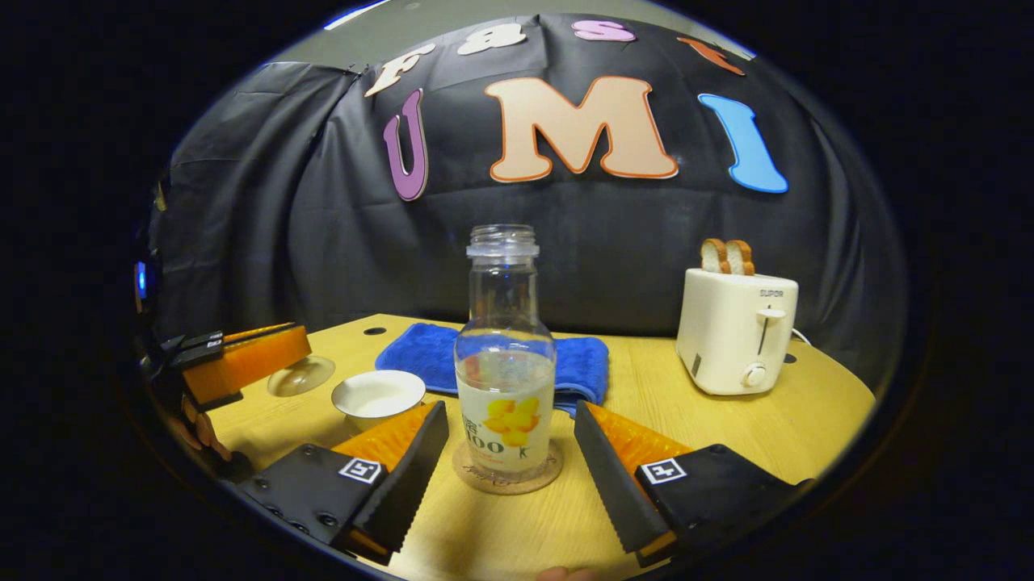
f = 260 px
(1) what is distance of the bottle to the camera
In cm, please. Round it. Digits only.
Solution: 13
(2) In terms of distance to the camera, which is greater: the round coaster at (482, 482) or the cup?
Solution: cup
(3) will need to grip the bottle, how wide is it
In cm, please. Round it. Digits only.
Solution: 6
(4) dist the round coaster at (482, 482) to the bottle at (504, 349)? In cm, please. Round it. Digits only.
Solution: 14
